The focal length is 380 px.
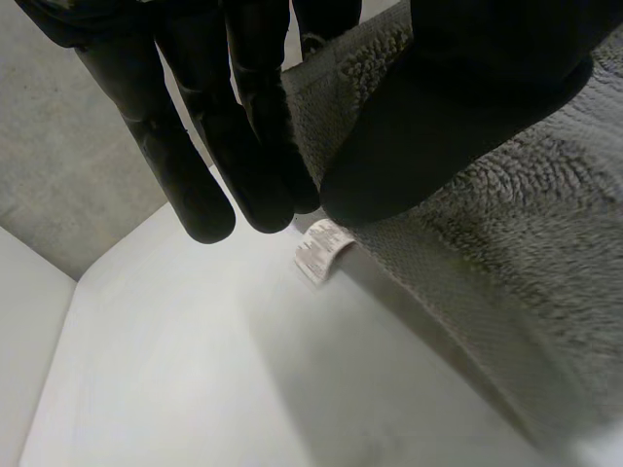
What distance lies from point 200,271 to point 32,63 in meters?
0.407

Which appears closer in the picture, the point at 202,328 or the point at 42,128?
the point at 202,328

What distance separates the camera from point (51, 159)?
0.562 meters

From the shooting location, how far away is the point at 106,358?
1.180 feet

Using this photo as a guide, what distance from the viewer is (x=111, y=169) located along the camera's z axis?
59.8cm

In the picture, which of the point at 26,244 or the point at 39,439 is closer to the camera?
the point at 39,439

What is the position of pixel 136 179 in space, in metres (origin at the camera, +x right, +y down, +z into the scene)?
(-0.285, -0.093, 0.617)

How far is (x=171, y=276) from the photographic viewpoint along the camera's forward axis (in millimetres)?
410

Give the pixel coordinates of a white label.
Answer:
(321, 251)

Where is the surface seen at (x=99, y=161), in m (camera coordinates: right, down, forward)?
(-0.329, -0.117, 0.588)

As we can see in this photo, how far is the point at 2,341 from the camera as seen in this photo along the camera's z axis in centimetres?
41.2

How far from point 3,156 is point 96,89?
0.161m

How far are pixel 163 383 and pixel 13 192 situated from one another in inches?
18.35

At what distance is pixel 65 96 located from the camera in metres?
0.543

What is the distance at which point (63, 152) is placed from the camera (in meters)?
0.565

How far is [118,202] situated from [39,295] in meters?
0.178

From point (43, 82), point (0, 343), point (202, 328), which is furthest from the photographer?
point (43, 82)

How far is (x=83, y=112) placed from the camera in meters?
0.557
